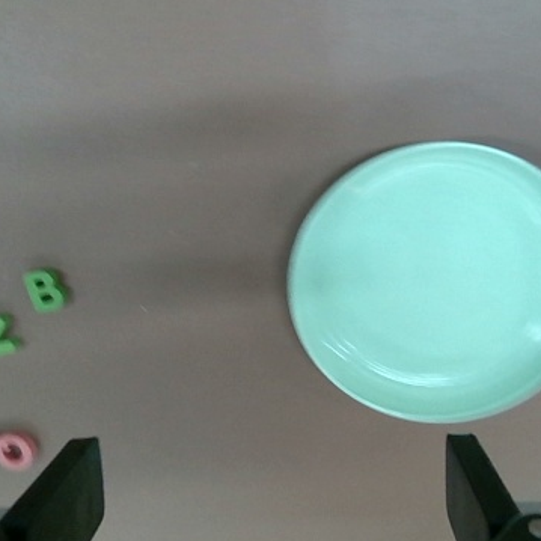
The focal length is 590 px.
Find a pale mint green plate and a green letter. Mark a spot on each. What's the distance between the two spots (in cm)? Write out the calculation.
Pale mint green plate: at (445, 276), depth ≈ 40.3 cm
Green letter: at (45, 290), depth ≈ 42.6 cm
Offset in the image plane ≈ 28.7 cm
Depth offset = 42.6 - 40.3 = 2.3 cm
Total distance = √(offset in the image plane² + depth offset²) = √(28.7² + 2.3²) = 28.8 cm
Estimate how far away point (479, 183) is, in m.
0.38
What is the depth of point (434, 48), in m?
0.36
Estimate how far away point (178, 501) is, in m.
0.48
